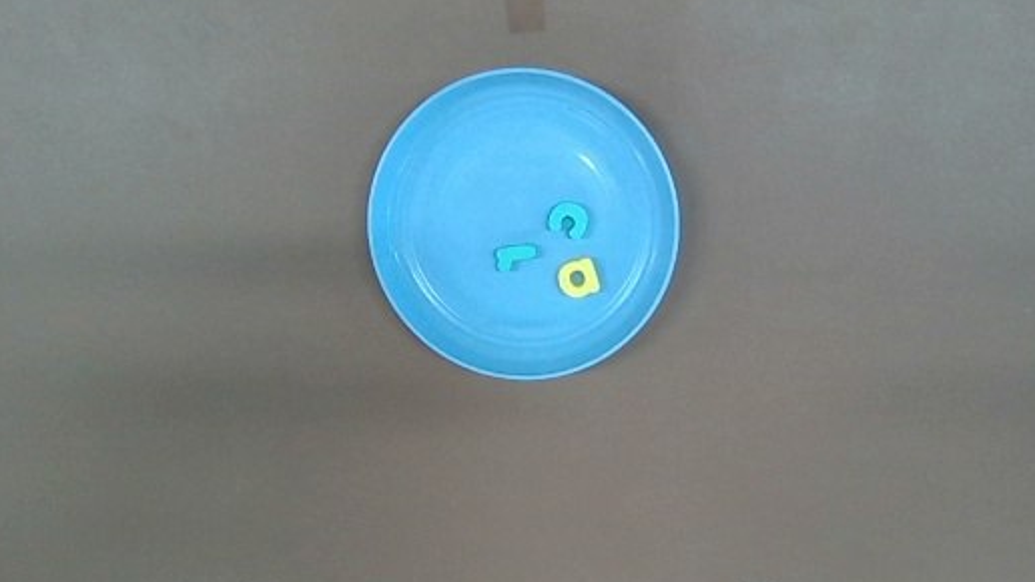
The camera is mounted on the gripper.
Q1. Quick one: is the blue plate under 5.6 inches wide?
A: Yes
B: No
A1. B

